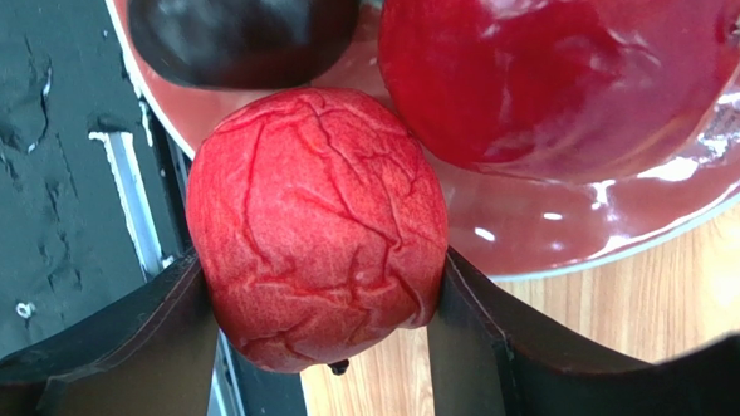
Compared with the left side of the image, does the right side show less or more of the smooth red fruit at [571, 19]?
more
To grab the smooth red fruit at [571, 19] from the side while staying clear of the wrinkled red fruit at [319, 215], approach from its left or right side, camera's view?
right
In standard image coordinates, where y grows downward, which of the wrinkled red fruit at [319, 215] or the smooth red fruit at [571, 19] has the larger y value?
the wrinkled red fruit
